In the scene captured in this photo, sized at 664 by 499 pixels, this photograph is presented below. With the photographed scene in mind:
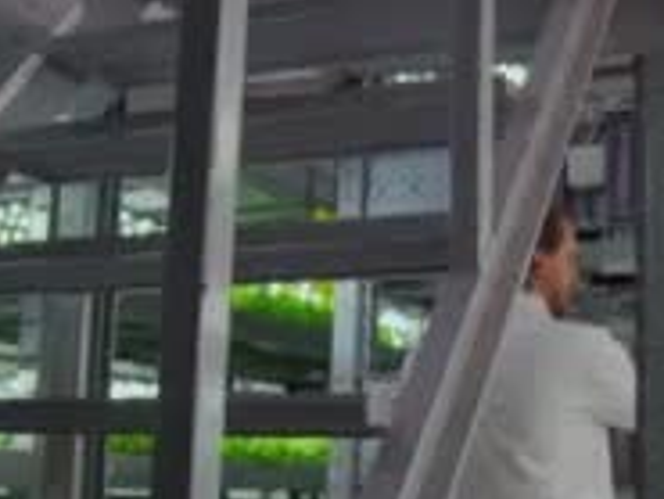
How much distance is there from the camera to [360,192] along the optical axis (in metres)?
3.75

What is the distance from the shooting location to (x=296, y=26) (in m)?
1.97

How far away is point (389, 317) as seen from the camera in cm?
684

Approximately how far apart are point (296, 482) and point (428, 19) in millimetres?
3857

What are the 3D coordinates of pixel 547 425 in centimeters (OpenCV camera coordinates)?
(38, 31, 218)

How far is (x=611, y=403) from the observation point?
2.22 metres

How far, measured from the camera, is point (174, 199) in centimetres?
103

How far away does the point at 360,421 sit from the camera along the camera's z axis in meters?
1.23

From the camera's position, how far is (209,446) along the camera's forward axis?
985mm

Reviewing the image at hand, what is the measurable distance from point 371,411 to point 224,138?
0.33 m

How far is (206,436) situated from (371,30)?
1.08m

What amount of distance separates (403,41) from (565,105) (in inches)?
13.2

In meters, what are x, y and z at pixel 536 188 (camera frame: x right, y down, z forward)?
(0.27, -0.08, 1.65)

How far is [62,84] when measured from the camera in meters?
2.27

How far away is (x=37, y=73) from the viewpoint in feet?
7.31

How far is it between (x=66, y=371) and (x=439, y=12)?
119cm

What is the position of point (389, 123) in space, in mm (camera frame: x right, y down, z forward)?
(85, -178, 1801)
